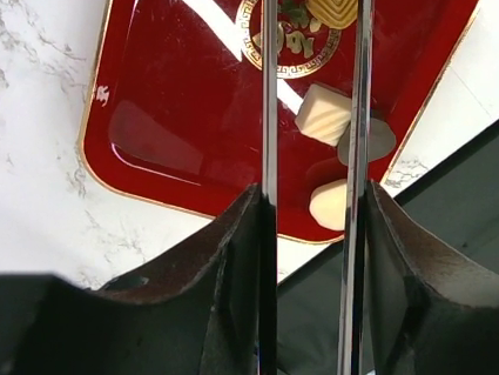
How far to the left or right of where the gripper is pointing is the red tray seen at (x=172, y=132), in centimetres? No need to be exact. 8 centimetres left, approximately.
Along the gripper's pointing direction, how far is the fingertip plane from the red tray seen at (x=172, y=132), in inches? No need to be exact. Still 4 inches.
